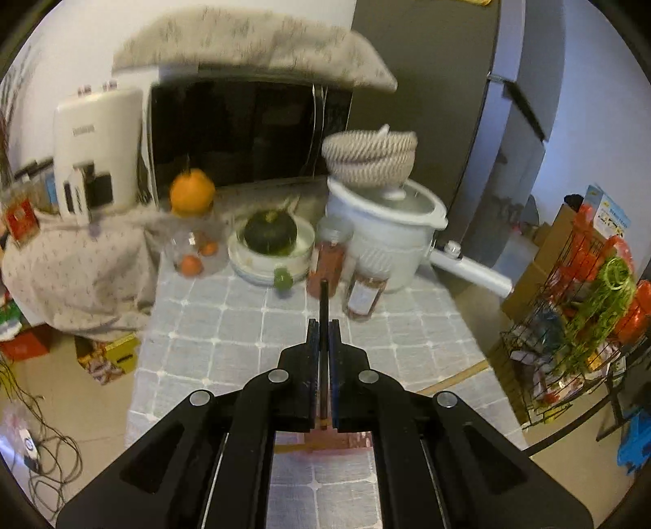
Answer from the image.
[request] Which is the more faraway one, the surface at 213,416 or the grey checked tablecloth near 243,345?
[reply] Looks like the grey checked tablecloth near 243,345.
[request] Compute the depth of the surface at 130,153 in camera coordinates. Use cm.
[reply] Estimated at 38.5cm.
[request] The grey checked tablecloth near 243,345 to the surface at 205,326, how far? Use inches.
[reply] My estimate is 2.9in.
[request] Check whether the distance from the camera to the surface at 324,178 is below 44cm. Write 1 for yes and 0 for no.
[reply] 0
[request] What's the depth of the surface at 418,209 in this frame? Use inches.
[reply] 16.8in or so.
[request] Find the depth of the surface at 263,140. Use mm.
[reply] Maybe 465mm.
